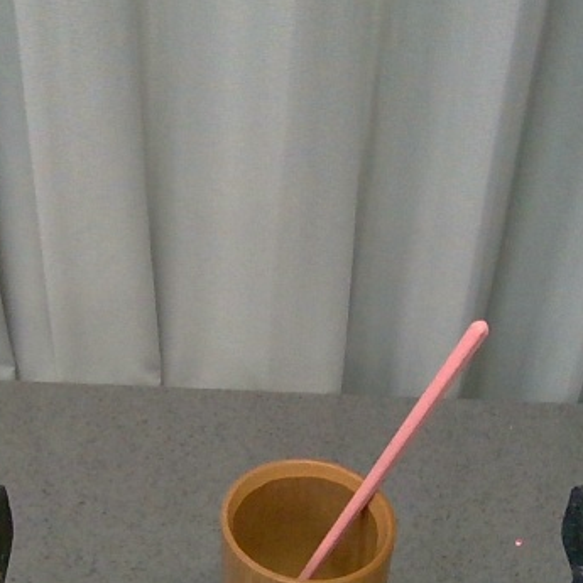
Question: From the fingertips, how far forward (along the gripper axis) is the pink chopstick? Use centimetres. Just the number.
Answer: 18.6

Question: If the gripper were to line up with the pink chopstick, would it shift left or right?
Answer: right

